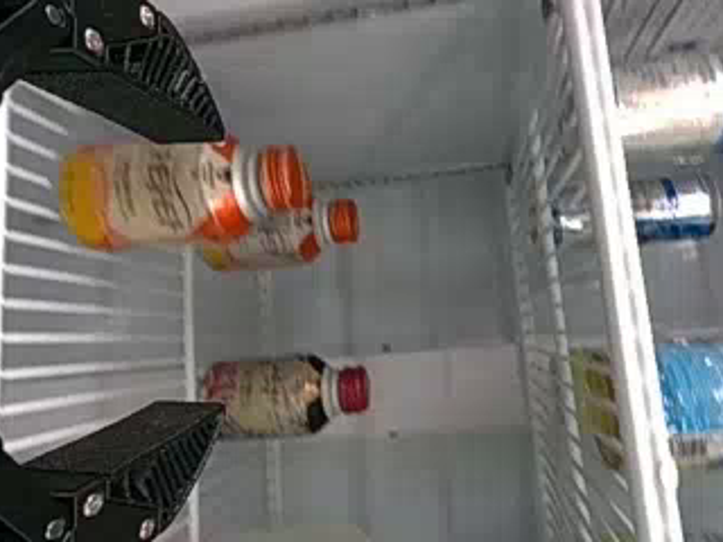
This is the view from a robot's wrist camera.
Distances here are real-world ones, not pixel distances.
The distance of pixel [355, 326] from pixel [482, 491] is about 22.2 cm.
When pixel [482, 491] and pixel [681, 457] are compared by camera distance, the farther is pixel [482, 491].
The range from the camera to pixel [102, 506] is 10.9 cm.
Comparing pixel [373, 484] and pixel [579, 482], the more distant object is pixel [373, 484].
The depth of pixel [355, 326] is 55.8 cm.
